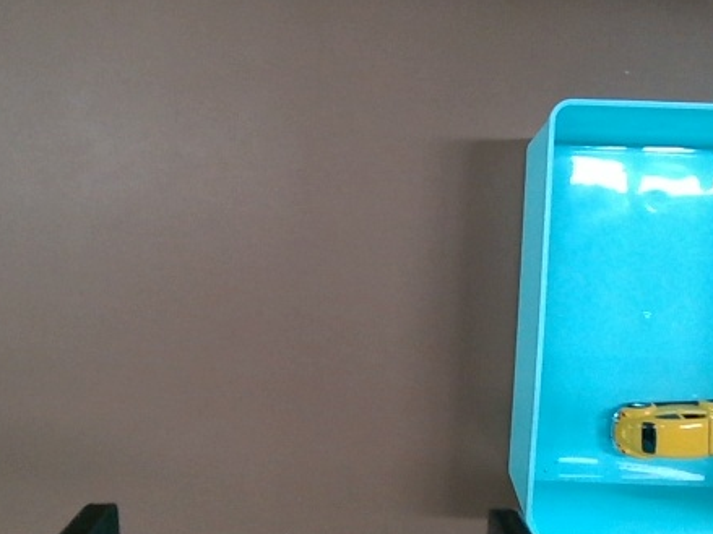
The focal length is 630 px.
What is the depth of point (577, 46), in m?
0.527
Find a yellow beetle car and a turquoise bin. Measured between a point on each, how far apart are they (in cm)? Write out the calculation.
Yellow beetle car: pixel (676, 429), depth: about 51.6 cm
Turquoise bin: pixel (694, 234), depth: about 53.7 cm
Difference in the image plane: about 16.5 cm
Depth difference = 53.7 - 51.6 = 2.1 cm
Total distance = sqrt(difference in the image plane^2 + depth difference^2) = sqrt(16.5^2 + 2.1^2) = 16.6 cm
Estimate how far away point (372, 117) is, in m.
0.536
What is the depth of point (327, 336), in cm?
55.1
